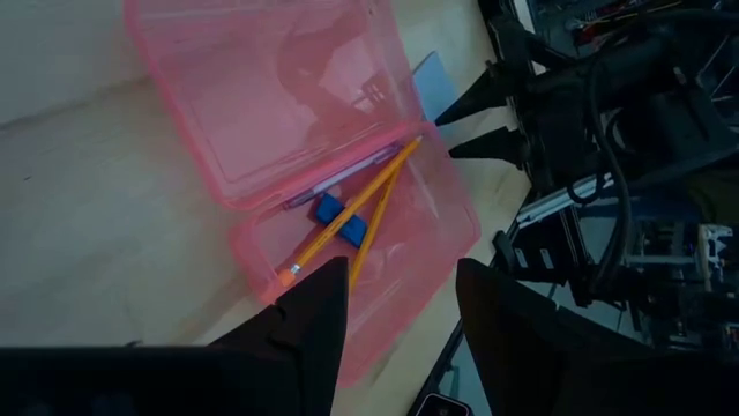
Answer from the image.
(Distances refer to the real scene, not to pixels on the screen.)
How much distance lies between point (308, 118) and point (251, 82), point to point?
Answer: 0.05 m
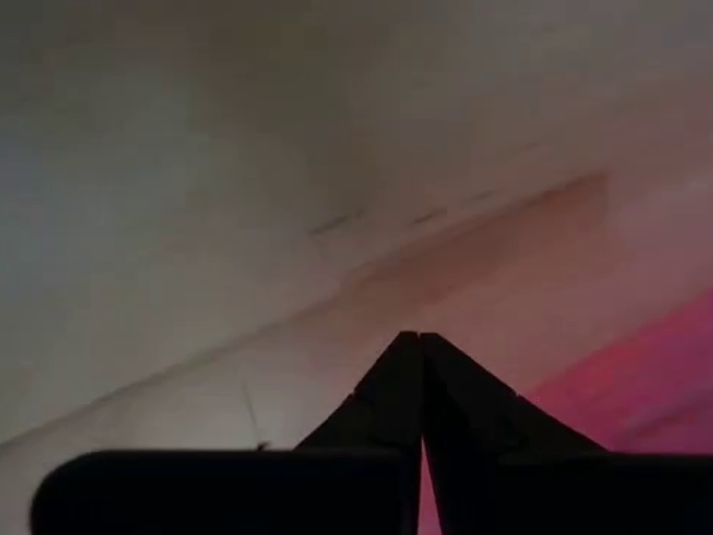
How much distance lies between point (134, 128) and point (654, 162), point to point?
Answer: 0.11 m
